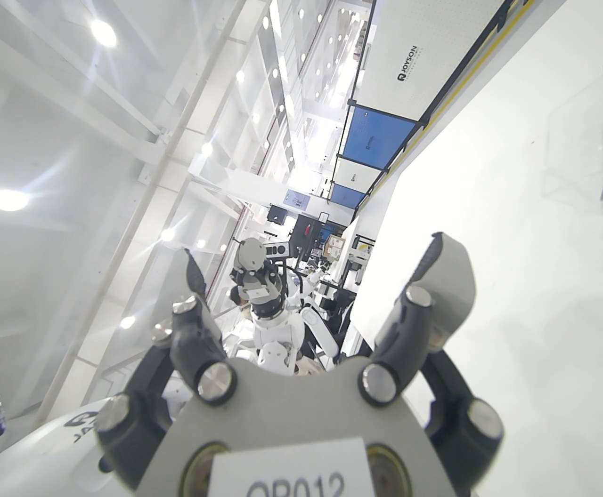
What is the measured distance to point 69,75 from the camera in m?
2.291

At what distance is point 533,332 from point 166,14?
4752 mm

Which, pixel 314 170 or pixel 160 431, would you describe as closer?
pixel 160 431

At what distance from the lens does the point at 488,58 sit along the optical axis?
4.925 feet

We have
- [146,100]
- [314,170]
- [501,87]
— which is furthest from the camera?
[314,170]

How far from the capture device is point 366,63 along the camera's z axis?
1.911 m

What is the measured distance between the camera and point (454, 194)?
1.243 feet

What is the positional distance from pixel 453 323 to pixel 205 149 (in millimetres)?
4392

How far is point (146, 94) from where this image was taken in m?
3.052

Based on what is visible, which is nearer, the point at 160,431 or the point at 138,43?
the point at 160,431

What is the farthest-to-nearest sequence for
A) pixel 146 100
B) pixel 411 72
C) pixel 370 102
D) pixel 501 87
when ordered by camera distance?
pixel 146 100
pixel 370 102
pixel 411 72
pixel 501 87

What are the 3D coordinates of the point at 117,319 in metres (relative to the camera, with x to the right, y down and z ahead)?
(-3.106, 1.347, 3.297)

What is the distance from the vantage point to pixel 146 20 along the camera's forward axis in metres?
2.740

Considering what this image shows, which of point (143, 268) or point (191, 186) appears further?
point (191, 186)

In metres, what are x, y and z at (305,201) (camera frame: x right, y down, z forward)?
(-0.193, -0.664, 4.244)

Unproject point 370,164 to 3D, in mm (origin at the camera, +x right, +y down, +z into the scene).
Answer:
(895, -1120, 3381)

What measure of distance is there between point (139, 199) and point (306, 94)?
15.020 feet

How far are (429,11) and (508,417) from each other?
218.4 centimetres

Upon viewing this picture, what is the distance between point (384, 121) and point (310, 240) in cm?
196.4

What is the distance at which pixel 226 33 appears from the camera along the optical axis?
3684 mm

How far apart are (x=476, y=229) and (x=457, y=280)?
277mm

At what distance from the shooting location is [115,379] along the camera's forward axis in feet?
12.270

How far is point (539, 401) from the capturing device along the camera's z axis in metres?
0.160
